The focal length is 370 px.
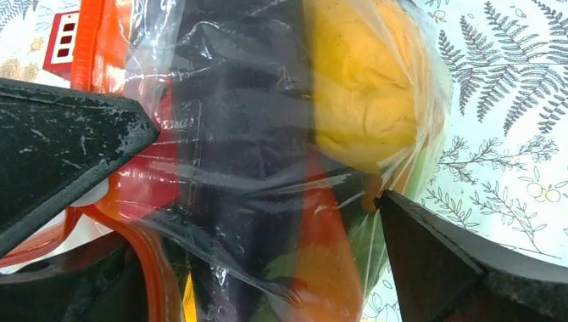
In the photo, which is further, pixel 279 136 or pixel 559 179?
pixel 559 179

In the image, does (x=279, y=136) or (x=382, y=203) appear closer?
(x=279, y=136)

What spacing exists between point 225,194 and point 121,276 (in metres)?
0.034

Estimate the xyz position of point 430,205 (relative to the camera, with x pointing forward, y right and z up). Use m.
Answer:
(0.254, 0.102, -0.031)

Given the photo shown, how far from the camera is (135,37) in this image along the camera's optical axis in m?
0.098

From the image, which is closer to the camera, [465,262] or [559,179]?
[465,262]

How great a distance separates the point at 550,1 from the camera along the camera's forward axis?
250mm

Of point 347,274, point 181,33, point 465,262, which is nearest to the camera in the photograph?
point 465,262

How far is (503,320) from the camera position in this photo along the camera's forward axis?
6.3cm

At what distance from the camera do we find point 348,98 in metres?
0.118

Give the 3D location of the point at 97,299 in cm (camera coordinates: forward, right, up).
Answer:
(7.4, -3.7, -2.8)

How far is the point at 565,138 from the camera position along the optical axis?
0.761 feet

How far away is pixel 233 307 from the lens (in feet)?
0.359

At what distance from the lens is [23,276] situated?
6.8cm

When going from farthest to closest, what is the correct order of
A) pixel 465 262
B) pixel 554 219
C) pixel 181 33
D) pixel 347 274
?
pixel 554 219
pixel 347 274
pixel 181 33
pixel 465 262

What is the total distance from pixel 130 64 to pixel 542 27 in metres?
0.277

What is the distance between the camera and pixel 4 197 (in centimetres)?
7.9

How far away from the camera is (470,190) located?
9.70 inches

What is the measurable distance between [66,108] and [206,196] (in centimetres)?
4.1

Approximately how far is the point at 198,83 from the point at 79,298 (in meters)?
0.059

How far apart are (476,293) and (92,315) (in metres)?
0.076

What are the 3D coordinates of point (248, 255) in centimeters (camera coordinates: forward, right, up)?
(10.8, -1.0, -2.8)

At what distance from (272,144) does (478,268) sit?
0.062m
